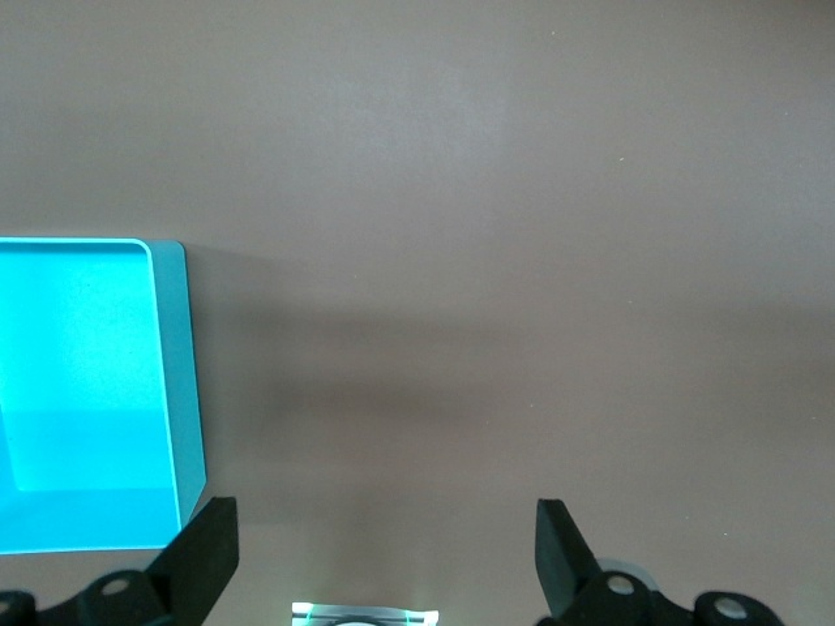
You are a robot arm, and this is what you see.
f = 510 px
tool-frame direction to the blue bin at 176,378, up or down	down
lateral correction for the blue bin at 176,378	left
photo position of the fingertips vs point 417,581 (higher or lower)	higher
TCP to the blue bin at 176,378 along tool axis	35.3 centimetres
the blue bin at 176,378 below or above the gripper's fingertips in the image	above
